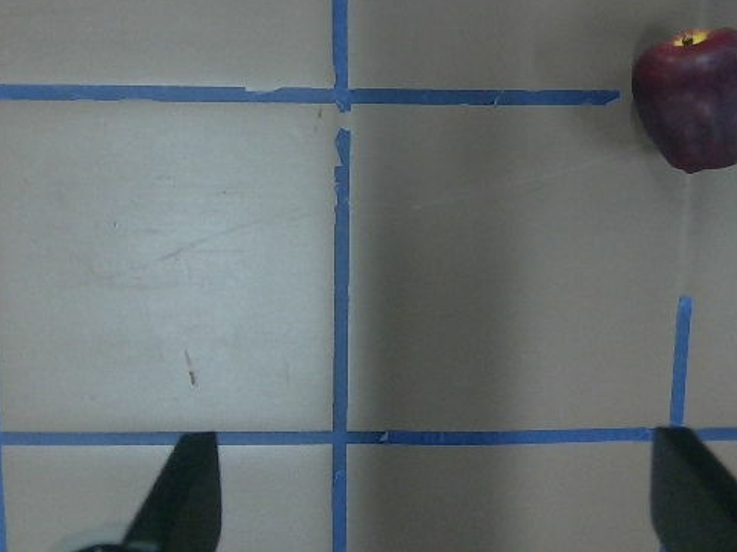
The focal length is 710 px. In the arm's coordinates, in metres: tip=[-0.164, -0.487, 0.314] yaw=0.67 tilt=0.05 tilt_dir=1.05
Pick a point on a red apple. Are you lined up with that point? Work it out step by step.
Red apple: pixel (702, 96)
Spot straight below the gripper: (378, 230)
Offset right in the image ≈ 0.186 m
Offset up in the image ≈ 0.083 m
Image right, in the arm's axes = (cos(yaw), sin(yaw)) = (cos(0.67), sin(0.67)) = (0.784, 0.621)
Image up, in the arm's axes = (-sin(yaw), cos(yaw)) = (-0.621, 0.784)
Move = offset right · image right + offset up · image up = 0.186 · (0.784, 0.621) + 0.083 · (-0.621, 0.784) = (0.094, 0.181) m
New position = tip + move = (-0.164, -0.487) + (0.094, 0.181) = (-0.070, -0.306) m
Distance to move = √(0.094² + 0.181²) = 0.204 m
Lined up (within 0.02 m)? 0.204 ≥ 0.02, so no
